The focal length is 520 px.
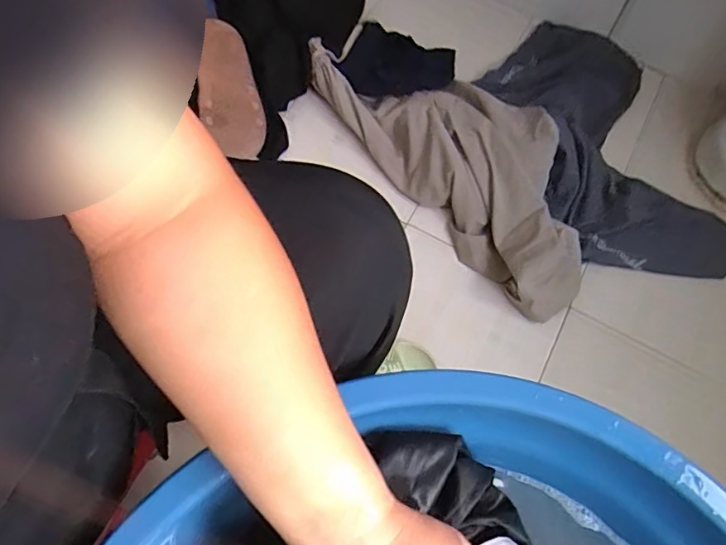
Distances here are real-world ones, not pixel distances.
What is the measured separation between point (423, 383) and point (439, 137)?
0.599m

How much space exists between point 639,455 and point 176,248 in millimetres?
313

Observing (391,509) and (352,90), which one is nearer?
(391,509)

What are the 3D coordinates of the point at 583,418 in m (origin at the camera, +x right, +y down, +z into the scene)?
(0.148, 0.098, 0.340)

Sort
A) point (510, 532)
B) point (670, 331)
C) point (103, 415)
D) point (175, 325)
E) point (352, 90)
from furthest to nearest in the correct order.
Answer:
point (352, 90)
point (670, 331)
point (510, 532)
point (103, 415)
point (175, 325)

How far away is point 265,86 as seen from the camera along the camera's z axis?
0.959 meters

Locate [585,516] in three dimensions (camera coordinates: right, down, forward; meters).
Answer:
(0.168, 0.184, 0.380)

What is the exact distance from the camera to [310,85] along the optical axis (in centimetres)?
97.6

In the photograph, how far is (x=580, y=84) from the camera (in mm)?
1003

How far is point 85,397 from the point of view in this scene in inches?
11.28

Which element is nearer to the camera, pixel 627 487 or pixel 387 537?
pixel 387 537

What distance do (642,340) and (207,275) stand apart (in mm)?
781

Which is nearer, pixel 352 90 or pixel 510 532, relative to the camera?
pixel 510 532

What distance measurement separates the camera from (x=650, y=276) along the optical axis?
2.819 feet

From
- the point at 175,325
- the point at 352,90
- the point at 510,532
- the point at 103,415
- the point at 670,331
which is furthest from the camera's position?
the point at 352,90

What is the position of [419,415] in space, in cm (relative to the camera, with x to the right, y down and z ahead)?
(3.9, 9.7, 35.1)

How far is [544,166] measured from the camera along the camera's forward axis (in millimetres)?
840

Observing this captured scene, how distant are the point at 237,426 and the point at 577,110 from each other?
0.965m

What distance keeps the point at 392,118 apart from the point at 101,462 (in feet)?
2.419

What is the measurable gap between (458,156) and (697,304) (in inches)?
18.65

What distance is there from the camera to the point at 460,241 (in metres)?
0.859

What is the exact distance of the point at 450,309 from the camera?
866 mm

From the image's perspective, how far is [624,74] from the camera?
3.350 feet
